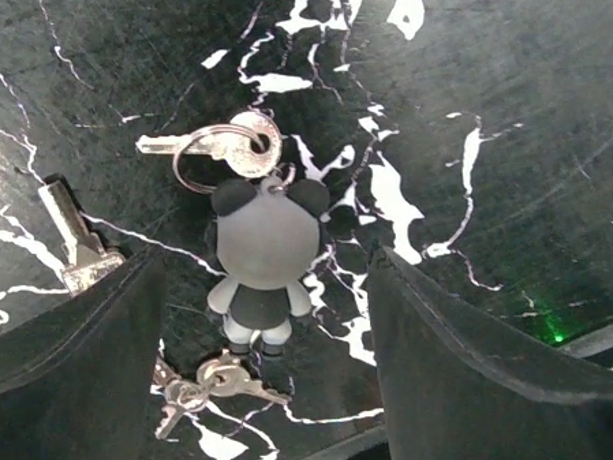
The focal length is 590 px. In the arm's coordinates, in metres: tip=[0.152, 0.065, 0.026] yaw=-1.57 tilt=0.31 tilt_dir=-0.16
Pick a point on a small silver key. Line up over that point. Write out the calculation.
Small silver key: pixel (225, 145)
Going straight down, the gripper lands at: (264, 258)
Error right in the picture ≈ -0.009 m
Error up in the picture ≈ 0.026 m
Picture right, in the arm's axes = (cos(yaw), sin(yaw)) = (cos(-1.57), sin(-1.57)) = (0.001, -1.000)
Picture up, in the arm's axes = (-sin(yaw), cos(yaw)) = (1.000, 0.001)
Move = error right × picture right + error up × picture up = -0.009 × (0.001, -1.000) + 0.026 × (1.000, 0.001) = (0.026, 0.009) m
New position = tip + move = (0.152, 0.065) + (0.026, 0.009) = (0.178, 0.074) m
Distance to move = √(0.026² + 0.009²) = 0.028 m
Lined up before the move (within 0.02 m)? 0.028 ≥ 0.02, so no
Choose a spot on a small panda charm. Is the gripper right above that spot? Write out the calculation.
Small panda charm: pixel (269, 212)
Going straight down, the gripper lands at: (264, 258)
Error right in the picture ≈ 0.001 m
Error up in the picture ≈ 0.010 m
Picture right, in the arm's axes = (cos(yaw), sin(yaw)) = (cos(-1.57), sin(-1.57)) = (0.001, -1.000)
Picture up, in the arm's axes = (-sin(yaw), cos(yaw)) = (1.000, 0.001)
Move = error right × picture right + error up × picture up = 0.001 × (0.001, -1.000) + 0.010 × (1.000, 0.001) = (0.010, -0.001) m
New position = tip + move = (0.152, 0.065) + (0.010, -0.001) = (0.162, 0.064) m
Distance to move = √(0.010² + (-0.001)²) = 0.010 m
Lined up (within 0.02 m)? 0.010 < 0.02, so yes
